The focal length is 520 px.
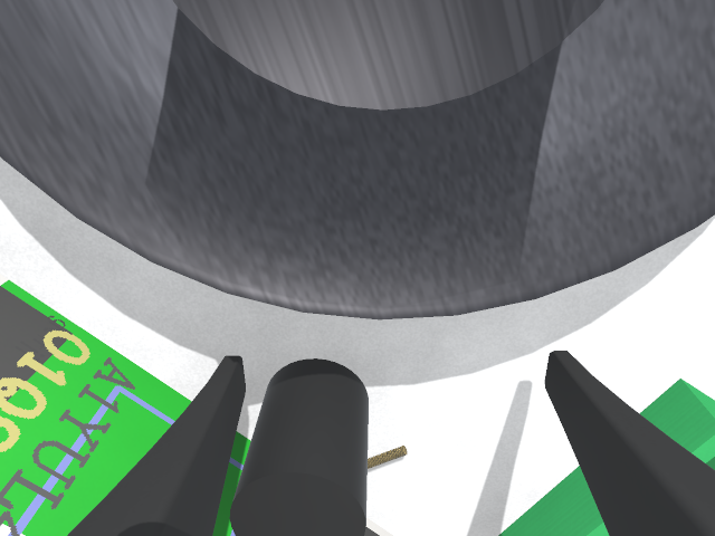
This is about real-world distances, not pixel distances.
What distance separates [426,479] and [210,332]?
0.082 m

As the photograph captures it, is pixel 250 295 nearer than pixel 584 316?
Yes

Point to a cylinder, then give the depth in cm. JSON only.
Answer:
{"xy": [306, 456], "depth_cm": 11.4}

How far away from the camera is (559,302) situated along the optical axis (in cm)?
13.6

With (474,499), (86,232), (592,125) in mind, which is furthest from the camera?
(474,499)

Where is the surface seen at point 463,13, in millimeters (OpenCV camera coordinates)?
(21, -51, 105)

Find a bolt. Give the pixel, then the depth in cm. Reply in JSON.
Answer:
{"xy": [387, 457], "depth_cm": 15.7}

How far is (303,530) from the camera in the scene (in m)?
0.117

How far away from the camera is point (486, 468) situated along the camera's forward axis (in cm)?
16.2

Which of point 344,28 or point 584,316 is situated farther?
point 584,316

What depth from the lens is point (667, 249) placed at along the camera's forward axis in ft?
0.423

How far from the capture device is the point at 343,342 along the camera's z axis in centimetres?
14.4

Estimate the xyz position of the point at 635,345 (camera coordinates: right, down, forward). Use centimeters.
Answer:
(7.5, 2.1, 14.1)

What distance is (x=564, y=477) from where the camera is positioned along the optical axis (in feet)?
0.533

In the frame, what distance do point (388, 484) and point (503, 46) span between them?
131mm

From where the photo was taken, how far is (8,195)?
12.9 cm

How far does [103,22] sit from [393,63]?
2.30 inches

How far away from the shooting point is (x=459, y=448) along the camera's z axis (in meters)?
0.159

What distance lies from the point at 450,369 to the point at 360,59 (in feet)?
0.280
